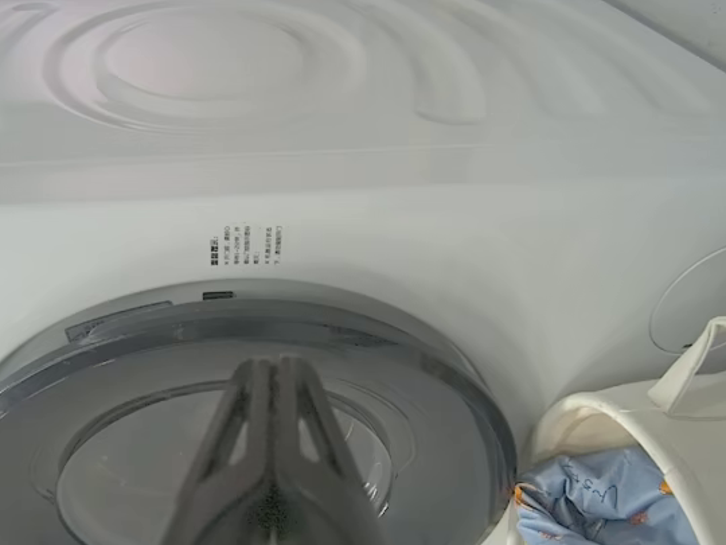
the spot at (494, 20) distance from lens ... 72 cm
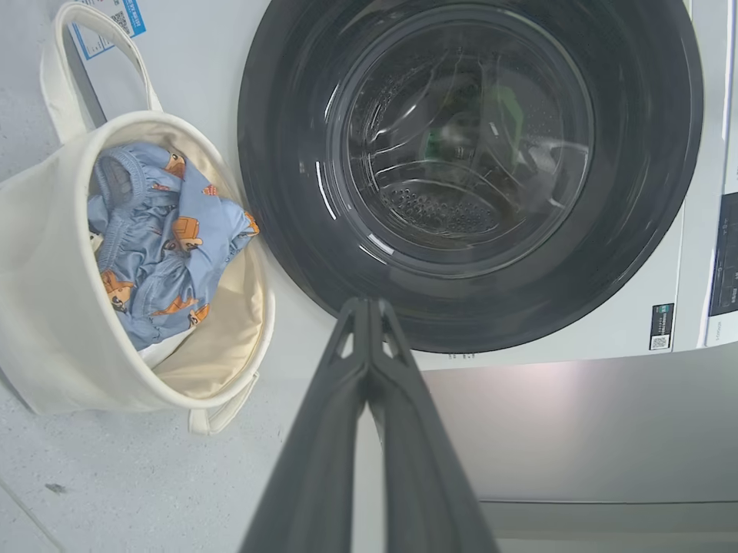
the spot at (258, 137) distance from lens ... 43 cm
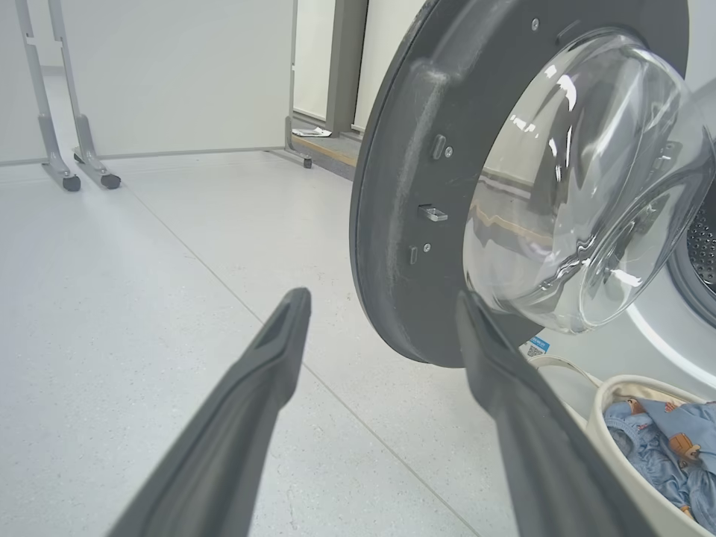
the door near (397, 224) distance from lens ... 24 cm
